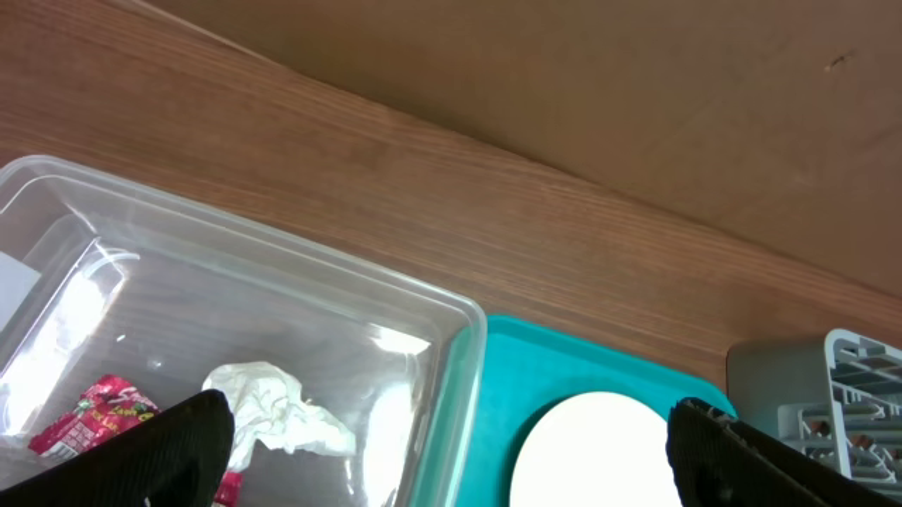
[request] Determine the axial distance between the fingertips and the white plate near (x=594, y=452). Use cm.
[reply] Approx. 22.1 cm
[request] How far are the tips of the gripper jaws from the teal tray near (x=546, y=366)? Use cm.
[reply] Approx. 35.4 cm
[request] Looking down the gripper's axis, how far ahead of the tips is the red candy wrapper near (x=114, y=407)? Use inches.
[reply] Approx. 6.2 in
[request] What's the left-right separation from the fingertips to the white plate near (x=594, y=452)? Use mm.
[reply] 128 mm right
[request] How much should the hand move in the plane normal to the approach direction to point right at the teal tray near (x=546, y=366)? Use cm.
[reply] 8.8 cm right / 21.2 cm down
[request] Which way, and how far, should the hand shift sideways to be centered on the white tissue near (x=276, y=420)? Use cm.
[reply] 12.0 cm left
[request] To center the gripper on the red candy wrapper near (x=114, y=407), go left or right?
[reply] Left
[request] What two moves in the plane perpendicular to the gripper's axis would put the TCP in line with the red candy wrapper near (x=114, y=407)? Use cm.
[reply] 22.6 cm left / 15.4 cm down
